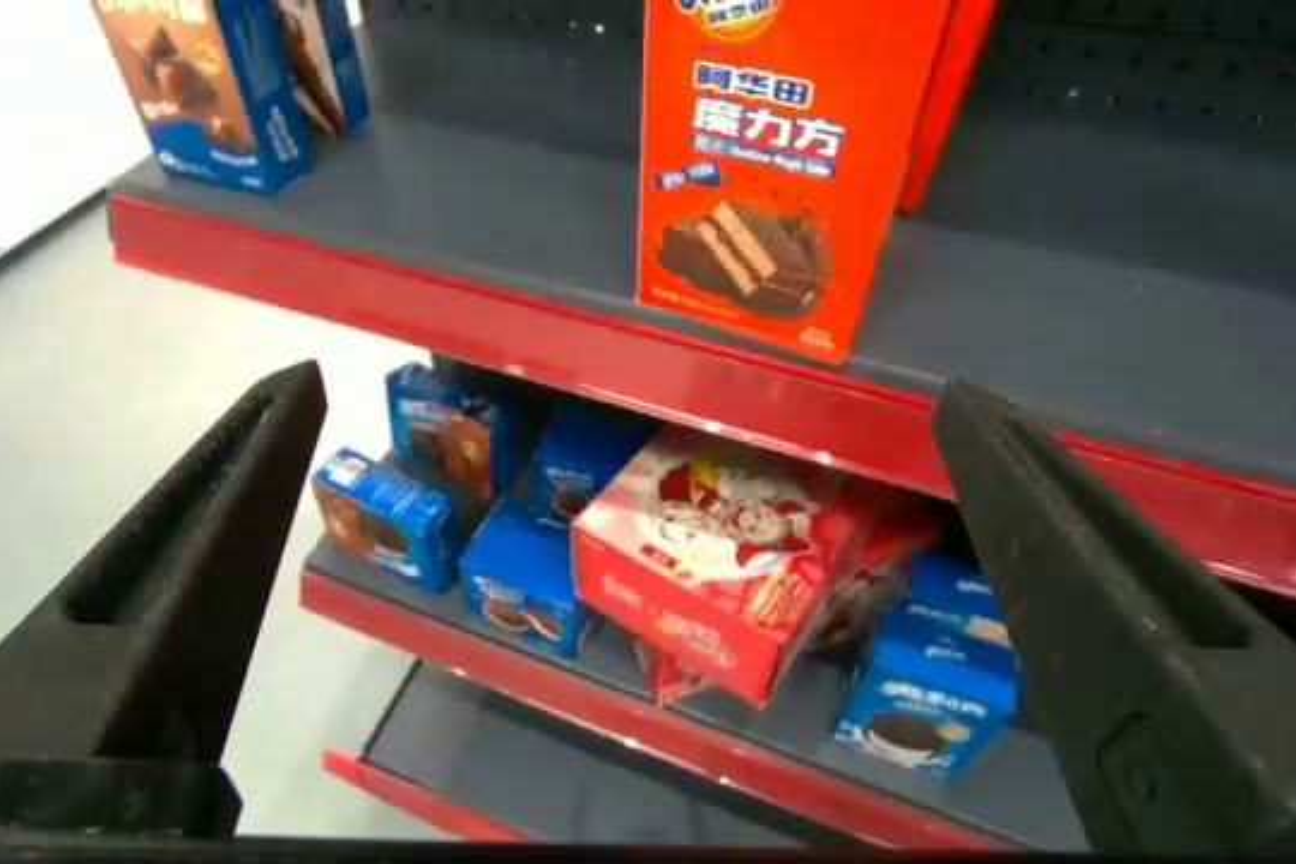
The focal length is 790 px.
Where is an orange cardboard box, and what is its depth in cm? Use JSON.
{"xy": [788, 80], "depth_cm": 26.6}
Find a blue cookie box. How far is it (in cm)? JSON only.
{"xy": [514, 565], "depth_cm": 67.9}
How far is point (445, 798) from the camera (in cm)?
106.8
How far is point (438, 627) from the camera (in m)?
0.741
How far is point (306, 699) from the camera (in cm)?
134.3
